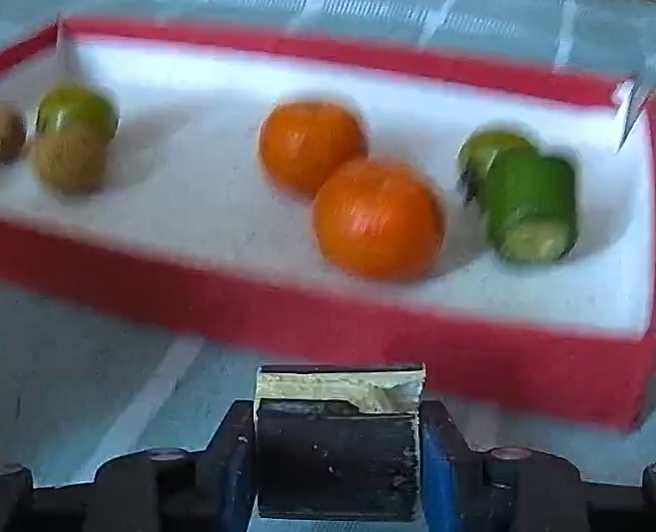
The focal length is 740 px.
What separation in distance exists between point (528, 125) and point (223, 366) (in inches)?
7.79

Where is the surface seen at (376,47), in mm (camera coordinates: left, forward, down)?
(-23, 347, -105)

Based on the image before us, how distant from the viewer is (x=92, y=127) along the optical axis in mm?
298

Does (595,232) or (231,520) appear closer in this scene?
(231,520)

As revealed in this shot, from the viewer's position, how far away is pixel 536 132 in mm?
334

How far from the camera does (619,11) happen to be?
541 mm

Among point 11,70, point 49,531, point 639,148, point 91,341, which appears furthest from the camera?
point 11,70

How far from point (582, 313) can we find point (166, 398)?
0.439 feet

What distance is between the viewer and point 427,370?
7.79 inches

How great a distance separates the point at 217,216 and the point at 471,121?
0.135 meters

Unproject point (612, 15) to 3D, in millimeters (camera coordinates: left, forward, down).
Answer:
(-224, 534, -196)

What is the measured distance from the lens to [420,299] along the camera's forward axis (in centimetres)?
24.0

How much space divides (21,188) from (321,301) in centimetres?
16.4

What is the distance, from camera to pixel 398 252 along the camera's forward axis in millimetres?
233

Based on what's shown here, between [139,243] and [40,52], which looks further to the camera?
[40,52]

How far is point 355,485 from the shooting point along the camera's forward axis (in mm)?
128

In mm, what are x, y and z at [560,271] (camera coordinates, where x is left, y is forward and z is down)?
(-81, 253, 2)

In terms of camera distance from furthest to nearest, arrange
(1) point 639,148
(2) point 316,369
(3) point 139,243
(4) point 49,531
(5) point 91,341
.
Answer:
(1) point 639,148, (3) point 139,243, (5) point 91,341, (2) point 316,369, (4) point 49,531

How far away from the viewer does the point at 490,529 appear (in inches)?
3.54

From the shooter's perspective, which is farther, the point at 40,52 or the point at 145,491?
the point at 40,52

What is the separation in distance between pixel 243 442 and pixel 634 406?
12.1cm

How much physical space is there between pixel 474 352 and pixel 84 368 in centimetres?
11.2

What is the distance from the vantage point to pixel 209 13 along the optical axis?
49.4 centimetres
